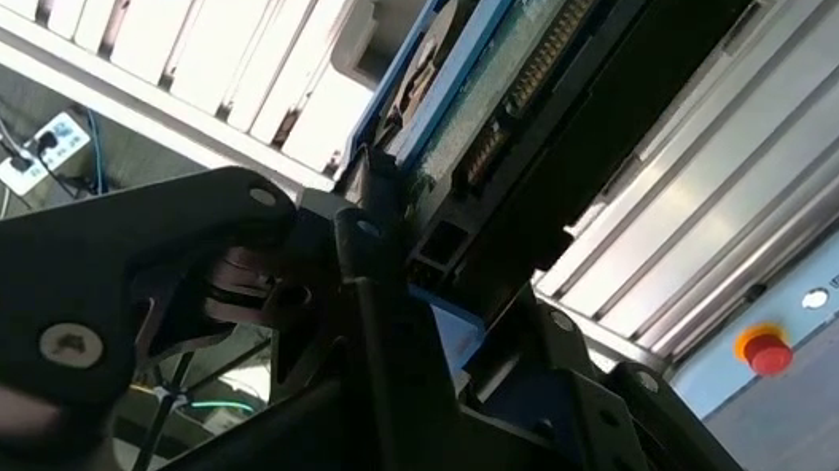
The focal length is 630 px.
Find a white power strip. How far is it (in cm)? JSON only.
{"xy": [70, 136], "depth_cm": 129.5}
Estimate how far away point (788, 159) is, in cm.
42.4
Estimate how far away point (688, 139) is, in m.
0.417
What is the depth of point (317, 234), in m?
0.116
